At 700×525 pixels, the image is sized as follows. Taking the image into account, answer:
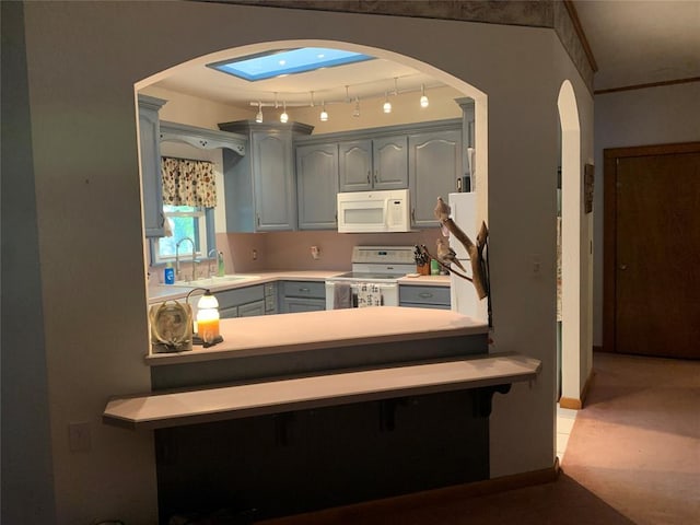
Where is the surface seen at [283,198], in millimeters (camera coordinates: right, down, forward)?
(-673, -651, 5414)

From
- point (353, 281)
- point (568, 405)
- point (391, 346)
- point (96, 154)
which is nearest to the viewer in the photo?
point (96, 154)

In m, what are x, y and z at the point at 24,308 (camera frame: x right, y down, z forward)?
(-1.27, 0.18, 2.07)

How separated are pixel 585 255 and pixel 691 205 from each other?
5.64ft

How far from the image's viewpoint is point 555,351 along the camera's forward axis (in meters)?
2.79

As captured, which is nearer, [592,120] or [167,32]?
[167,32]

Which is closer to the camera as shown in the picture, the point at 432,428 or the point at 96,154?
the point at 96,154

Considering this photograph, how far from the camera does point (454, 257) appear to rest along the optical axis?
2.66 m

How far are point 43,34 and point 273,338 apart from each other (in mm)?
1501

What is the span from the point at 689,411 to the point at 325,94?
4021 millimetres

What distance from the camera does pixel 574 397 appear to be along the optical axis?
389 centimetres

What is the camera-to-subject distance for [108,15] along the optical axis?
2072mm

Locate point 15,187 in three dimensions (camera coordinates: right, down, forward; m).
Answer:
(-1.27, -0.29, 2.03)

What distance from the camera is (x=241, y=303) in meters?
4.73

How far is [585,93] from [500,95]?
1.77 m

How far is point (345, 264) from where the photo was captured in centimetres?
565

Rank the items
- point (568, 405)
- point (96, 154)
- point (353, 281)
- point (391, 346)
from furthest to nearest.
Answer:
point (353, 281) > point (568, 405) > point (391, 346) > point (96, 154)

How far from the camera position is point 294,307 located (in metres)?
5.21

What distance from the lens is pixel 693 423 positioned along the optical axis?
142 inches

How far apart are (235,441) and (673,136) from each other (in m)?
4.75

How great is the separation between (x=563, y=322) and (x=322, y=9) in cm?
268

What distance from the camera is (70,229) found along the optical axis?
2.08m
